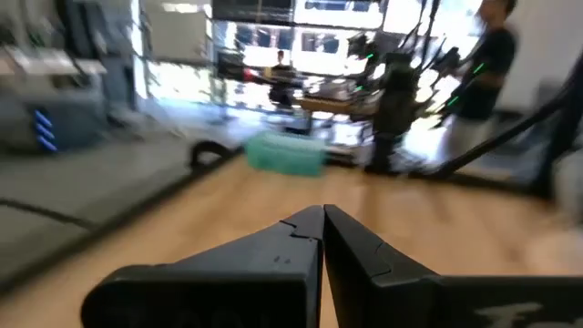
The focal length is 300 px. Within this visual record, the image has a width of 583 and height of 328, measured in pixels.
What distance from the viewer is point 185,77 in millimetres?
4562

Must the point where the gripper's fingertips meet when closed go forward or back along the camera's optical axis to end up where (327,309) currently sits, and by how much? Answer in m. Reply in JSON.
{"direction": "forward", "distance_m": 0.206}

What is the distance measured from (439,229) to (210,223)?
1.257 ft

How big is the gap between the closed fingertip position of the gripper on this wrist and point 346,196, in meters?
0.501

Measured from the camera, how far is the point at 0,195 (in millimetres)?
2133

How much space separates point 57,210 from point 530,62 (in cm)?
505.9

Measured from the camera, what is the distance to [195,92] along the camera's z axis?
461.6 centimetres

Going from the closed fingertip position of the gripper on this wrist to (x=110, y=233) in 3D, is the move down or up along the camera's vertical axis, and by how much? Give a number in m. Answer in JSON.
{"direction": "down", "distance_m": 0.072}

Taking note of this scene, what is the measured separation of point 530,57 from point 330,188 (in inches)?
169.57

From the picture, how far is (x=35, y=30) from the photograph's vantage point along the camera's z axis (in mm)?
2957

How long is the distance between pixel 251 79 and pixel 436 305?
4703 millimetres

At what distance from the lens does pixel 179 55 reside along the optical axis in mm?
4465

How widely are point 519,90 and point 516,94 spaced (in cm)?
5.0

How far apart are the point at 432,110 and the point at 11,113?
3.704 m

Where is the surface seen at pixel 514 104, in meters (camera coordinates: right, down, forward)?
(2.839, -0.812, 3.773)

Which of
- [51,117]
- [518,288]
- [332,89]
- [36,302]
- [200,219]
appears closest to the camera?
[518,288]

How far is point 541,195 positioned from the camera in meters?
0.669

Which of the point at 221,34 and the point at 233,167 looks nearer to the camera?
the point at 233,167

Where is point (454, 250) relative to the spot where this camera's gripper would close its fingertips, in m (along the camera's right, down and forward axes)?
(0.234, 0.108, 0.339)

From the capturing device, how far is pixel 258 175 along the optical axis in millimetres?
662

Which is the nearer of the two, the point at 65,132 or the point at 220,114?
the point at 65,132

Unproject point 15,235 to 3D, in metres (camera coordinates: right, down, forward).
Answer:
(-1.628, 0.398, 1.705)

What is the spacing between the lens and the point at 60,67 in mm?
2937

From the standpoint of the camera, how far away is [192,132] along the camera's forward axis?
4.185 meters

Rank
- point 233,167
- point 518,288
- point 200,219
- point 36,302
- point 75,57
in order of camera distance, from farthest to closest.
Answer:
point 75,57 → point 233,167 → point 200,219 → point 36,302 → point 518,288

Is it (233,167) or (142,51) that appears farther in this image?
(142,51)

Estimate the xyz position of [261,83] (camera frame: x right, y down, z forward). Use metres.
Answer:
(-0.494, -1.273, 4.485)
